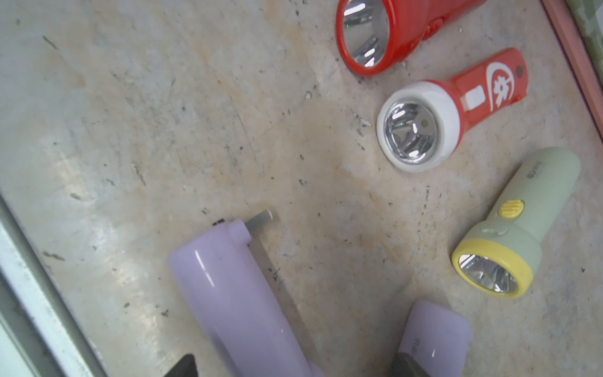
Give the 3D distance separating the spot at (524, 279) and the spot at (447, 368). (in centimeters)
7.1
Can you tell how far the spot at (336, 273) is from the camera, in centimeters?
15.8
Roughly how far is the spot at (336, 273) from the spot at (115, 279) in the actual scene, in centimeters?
12.1
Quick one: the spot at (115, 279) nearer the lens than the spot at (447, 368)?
Yes.
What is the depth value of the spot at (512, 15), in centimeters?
22.9
